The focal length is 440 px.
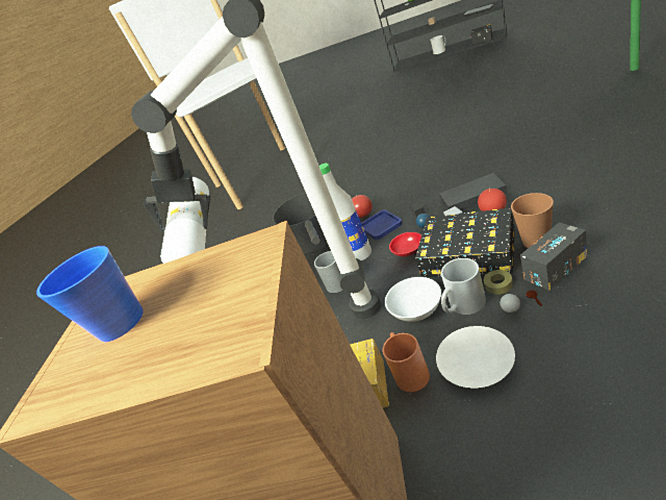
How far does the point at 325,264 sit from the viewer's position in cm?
123.3

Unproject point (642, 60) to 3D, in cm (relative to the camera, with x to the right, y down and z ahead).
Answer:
(114.0, -69.5, 162.1)

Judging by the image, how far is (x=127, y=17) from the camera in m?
1.780

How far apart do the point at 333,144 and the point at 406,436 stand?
5.023 ft

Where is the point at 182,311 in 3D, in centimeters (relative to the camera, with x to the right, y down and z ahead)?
(-16.0, 6.6, 47.0)

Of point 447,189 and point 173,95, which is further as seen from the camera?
point 447,189

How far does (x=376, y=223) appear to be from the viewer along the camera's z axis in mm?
1408

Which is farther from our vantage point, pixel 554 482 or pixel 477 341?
pixel 477 341

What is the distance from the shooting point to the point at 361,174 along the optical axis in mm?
1726

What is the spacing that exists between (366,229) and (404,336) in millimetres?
549

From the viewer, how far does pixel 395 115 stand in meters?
2.086

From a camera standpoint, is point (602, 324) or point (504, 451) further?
point (602, 324)

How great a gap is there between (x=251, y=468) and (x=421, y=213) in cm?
100.8

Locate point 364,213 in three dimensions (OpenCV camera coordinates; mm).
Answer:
(104, -120, 1436)

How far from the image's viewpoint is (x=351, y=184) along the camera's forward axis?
5.538 ft

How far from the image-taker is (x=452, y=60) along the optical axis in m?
2.413

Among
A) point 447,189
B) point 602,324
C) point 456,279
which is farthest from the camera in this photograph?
point 447,189

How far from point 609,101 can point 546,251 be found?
87.5 cm

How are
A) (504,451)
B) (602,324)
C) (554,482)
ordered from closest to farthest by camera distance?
(554,482) < (504,451) < (602,324)

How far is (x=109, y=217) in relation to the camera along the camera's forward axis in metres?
2.439

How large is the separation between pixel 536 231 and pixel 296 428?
2.722ft

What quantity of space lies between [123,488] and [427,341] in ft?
2.184

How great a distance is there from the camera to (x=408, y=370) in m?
0.843
